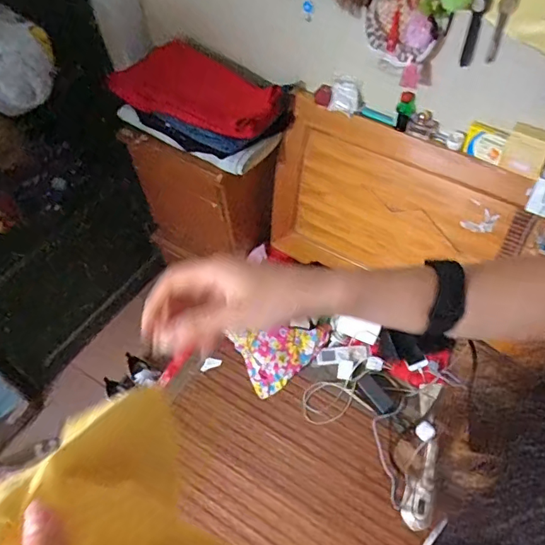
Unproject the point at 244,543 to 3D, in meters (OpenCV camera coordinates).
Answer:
(-0.063, 0.666, 1.238)

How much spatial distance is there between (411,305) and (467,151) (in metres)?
0.889

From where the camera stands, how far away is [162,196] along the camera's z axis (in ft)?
5.210

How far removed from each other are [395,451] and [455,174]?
749mm

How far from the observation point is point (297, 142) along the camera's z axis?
1.408 meters

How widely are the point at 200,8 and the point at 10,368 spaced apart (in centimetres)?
134.4

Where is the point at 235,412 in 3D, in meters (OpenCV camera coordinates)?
(-0.099, 0.401, 1.441)

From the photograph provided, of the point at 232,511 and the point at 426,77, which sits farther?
the point at 232,511

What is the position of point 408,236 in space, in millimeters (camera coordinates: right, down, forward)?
(379, -99, 1318)

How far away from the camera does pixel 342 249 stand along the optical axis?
1.457 metres

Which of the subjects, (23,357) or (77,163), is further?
(23,357)

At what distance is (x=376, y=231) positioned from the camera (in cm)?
135.8

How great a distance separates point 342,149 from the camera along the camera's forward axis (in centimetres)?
134.3

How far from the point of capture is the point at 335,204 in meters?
1.405

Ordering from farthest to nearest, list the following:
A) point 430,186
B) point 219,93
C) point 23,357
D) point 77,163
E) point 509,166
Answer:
point 23,357 → point 77,163 → point 219,93 → point 430,186 → point 509,166

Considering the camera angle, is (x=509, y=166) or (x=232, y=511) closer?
(x=509, y=166)

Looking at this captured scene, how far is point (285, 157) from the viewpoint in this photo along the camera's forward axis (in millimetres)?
1458

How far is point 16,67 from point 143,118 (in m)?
0.320

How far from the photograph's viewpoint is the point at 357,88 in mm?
1255

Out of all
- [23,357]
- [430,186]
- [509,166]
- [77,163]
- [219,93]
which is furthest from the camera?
[23,357]

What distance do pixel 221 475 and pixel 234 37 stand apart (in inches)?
48.47

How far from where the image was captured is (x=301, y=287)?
0.380 metres

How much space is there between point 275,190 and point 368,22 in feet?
1.904
